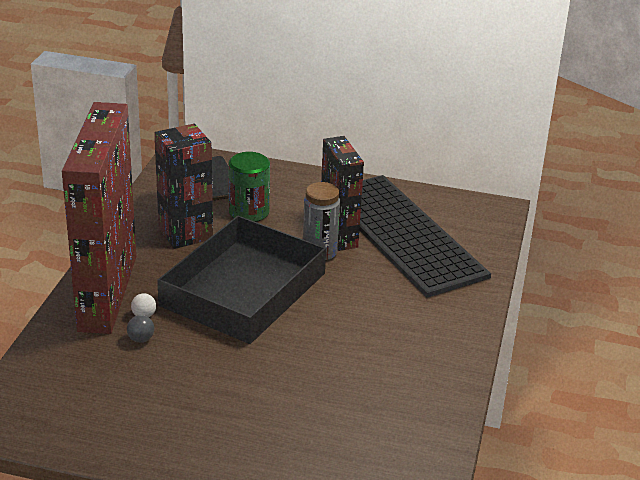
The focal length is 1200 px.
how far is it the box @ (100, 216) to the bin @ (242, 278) 0.33m
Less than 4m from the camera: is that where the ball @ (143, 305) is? yep
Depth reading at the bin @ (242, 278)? 2.02m
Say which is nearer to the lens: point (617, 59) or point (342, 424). point (342, 424)
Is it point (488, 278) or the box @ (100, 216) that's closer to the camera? the box @ (100, 216)
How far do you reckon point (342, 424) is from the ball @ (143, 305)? 0.39m
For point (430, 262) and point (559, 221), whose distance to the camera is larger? point (559, 221)
